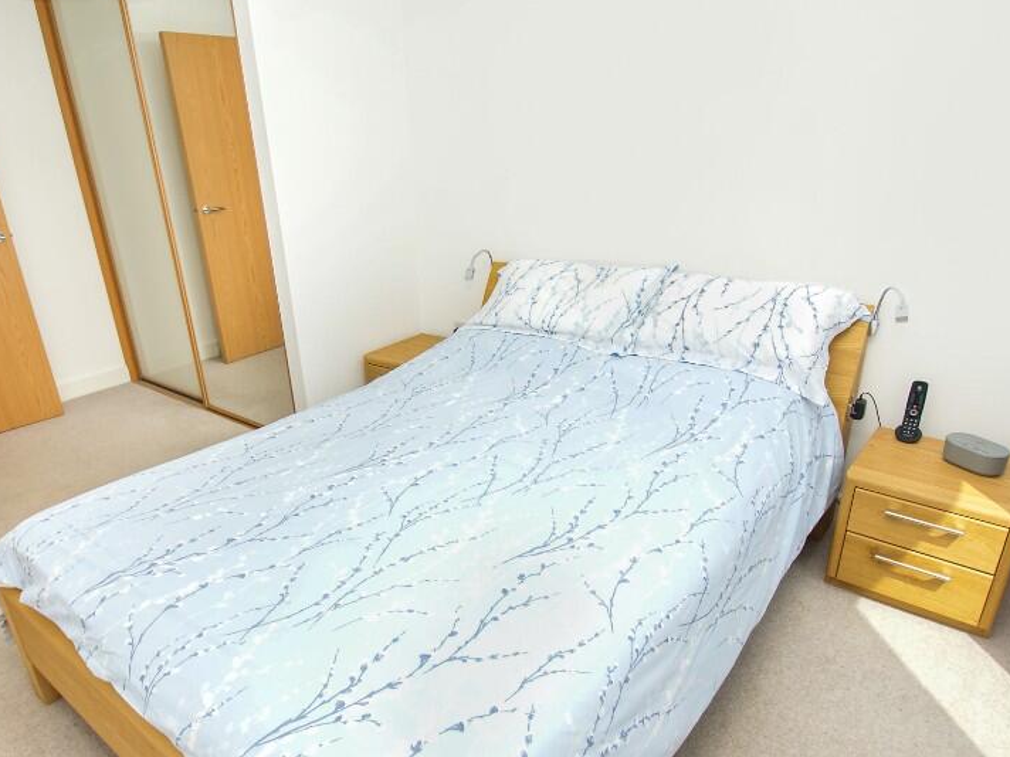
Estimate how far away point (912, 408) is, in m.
2.133
